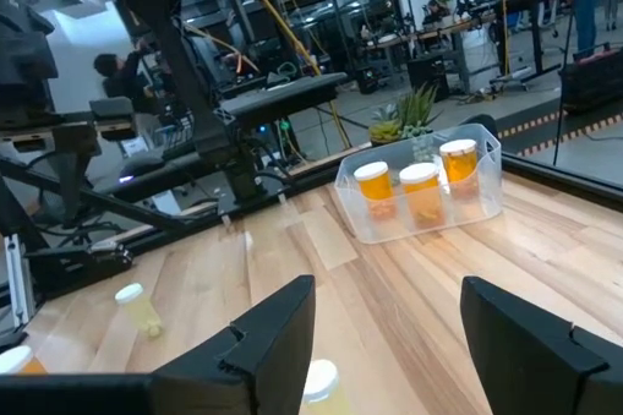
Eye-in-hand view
<question>How do I reposition the tool tip sideways and up or down so it's aimed at the round white bottle cap at x=131, y=291? Give it in mm.</question>
<answer>Left: 252 millimetres, down: 163 millimetres</answer>
